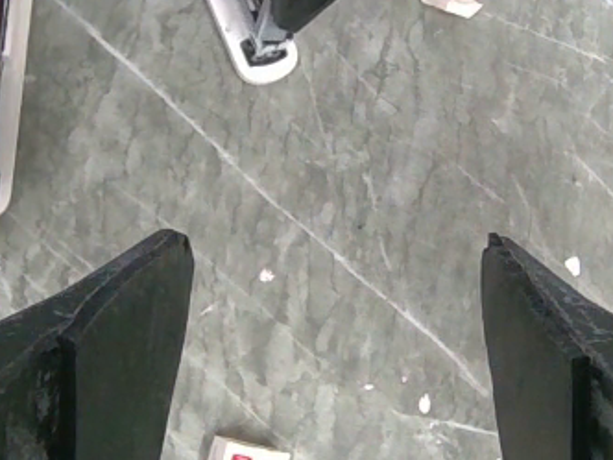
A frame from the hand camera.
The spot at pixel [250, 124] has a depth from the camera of thirty-seven centimetres.
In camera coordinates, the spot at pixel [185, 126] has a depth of thirty-six centimetres.
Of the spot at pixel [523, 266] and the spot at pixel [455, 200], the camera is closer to the spot at pixel [523, 266].
